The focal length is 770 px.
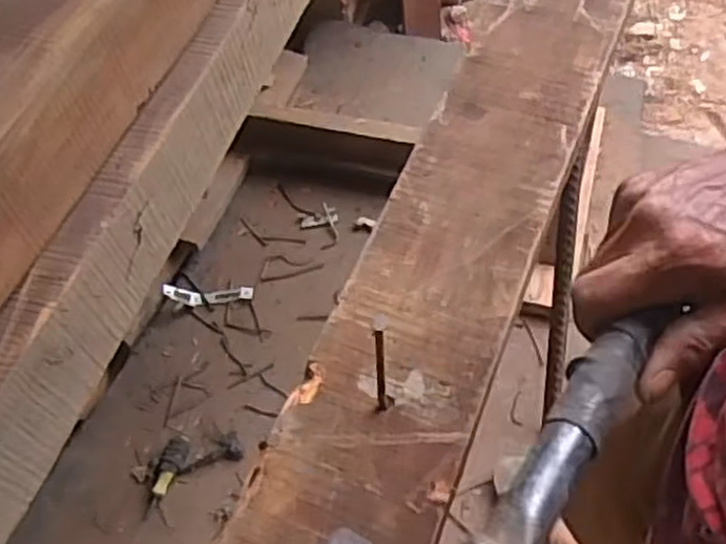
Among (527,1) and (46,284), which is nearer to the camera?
(46,284)

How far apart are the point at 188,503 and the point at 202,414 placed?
0.156 metres

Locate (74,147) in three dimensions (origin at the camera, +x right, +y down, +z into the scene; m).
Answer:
(-0.184, -0.079, 0.492)

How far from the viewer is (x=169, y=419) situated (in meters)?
1.315

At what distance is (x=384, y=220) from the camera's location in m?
0.530

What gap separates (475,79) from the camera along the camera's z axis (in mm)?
595

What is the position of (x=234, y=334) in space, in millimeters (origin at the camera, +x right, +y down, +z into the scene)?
(-233, 114, 1408)

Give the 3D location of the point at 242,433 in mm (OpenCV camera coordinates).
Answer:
(-203, 272, 1303)

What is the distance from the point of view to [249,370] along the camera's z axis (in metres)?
1.375

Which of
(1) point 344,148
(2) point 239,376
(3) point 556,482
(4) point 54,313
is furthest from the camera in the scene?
(1) point 344,148

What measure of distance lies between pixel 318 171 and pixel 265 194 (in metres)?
0.118

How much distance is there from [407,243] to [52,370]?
238mm

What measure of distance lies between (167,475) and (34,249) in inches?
33.72

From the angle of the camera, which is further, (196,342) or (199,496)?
(196,342)

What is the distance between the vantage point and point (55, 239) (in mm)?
492

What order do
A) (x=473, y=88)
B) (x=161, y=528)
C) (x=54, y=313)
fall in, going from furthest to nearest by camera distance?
(x=161, y=528)
(x=473, y=88)
(x=54, y=313)

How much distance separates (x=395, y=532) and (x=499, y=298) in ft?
0.530

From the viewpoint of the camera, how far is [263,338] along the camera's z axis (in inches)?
55.34

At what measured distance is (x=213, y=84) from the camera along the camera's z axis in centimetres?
58.1

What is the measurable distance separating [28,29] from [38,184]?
0.100m

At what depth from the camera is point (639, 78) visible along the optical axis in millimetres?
1734

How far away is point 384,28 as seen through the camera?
1.836 m

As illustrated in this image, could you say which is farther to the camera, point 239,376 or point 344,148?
point 344,148
